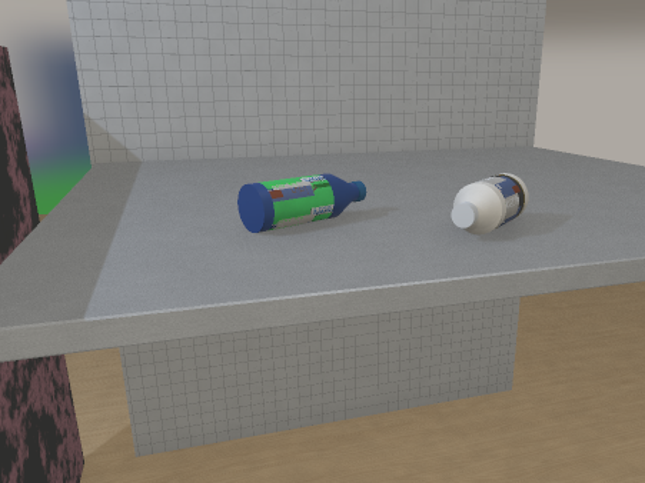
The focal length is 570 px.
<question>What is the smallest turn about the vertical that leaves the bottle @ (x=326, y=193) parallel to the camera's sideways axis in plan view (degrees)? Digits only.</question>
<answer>38</answer>
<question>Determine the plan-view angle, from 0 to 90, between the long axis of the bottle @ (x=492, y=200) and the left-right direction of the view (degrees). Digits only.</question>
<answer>53</answer>
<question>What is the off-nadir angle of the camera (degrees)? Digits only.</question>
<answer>75</answer>
